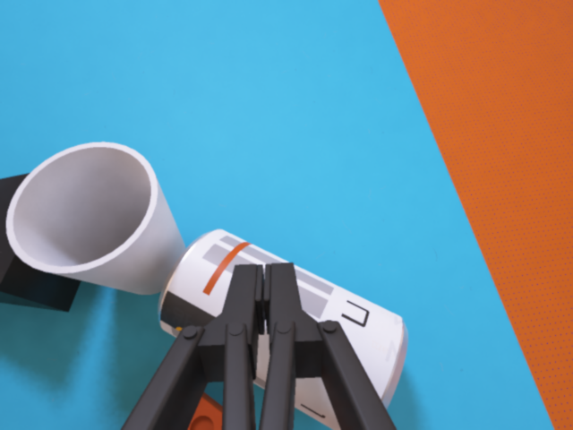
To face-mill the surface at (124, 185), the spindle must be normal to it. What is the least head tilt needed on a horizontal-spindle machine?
7°
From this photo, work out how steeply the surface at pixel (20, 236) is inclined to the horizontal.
82°
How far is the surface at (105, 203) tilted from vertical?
7°
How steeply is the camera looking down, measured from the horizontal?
64°
